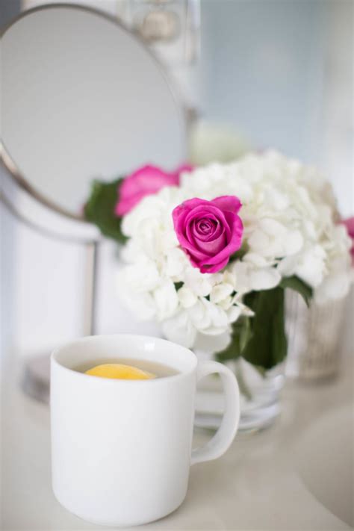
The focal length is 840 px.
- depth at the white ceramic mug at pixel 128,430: 47.6 centimetres
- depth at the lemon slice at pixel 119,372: 50.4 centimetres
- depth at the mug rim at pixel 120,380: 47.3 centimetres
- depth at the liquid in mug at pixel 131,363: 53.5 centimetres
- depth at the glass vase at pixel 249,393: 64.7 centimetres
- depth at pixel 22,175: 68.2 centimetres
